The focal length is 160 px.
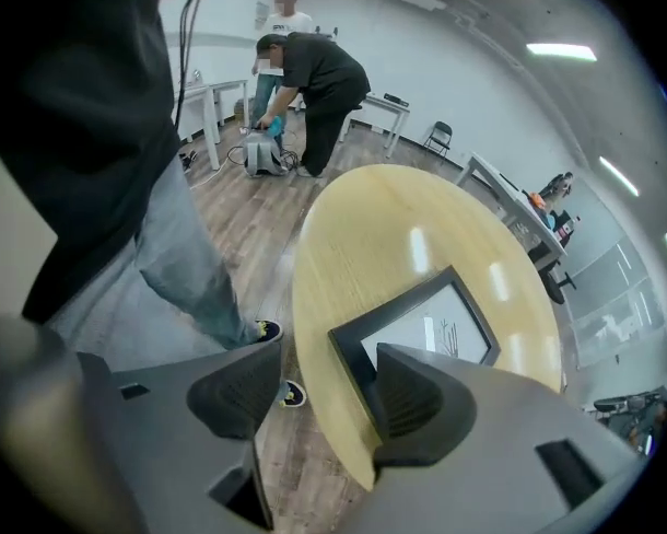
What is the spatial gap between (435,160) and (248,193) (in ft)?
12.749

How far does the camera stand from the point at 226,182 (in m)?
1.199

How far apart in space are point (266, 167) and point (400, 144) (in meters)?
3.026

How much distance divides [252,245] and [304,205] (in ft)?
1.741

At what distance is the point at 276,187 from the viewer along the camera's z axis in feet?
4.200

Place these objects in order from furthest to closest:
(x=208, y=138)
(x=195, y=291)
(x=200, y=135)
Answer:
(x=200, y=135)
(x=208, y=138)
(x=195, y=291)

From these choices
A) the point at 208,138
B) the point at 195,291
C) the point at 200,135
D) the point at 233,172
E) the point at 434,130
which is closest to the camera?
the point at 195,291

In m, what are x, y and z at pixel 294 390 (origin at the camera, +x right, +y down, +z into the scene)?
(-0.172, 0.558, 0.637)

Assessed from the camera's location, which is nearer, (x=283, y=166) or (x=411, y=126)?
(x=283, y=166)

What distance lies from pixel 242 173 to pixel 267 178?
0.274 m

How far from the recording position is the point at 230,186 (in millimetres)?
1181

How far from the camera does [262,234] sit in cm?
102.1

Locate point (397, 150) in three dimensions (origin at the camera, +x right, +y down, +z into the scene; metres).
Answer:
(1.181, -2.120, 2.527)

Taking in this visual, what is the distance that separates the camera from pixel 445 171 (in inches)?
105.99

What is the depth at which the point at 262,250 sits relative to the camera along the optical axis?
0.968 metres

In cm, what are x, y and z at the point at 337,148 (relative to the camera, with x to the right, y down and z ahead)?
(6.0, -163.5, 197.3)

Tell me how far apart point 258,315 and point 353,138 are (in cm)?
297.6

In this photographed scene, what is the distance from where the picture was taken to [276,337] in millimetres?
716

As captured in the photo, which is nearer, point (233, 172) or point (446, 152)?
point (233, 172)

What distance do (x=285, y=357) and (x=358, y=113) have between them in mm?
4286

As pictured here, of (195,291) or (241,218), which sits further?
(241,218)

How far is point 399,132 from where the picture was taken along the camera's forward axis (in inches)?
74.32

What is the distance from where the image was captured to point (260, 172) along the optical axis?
4.305ft
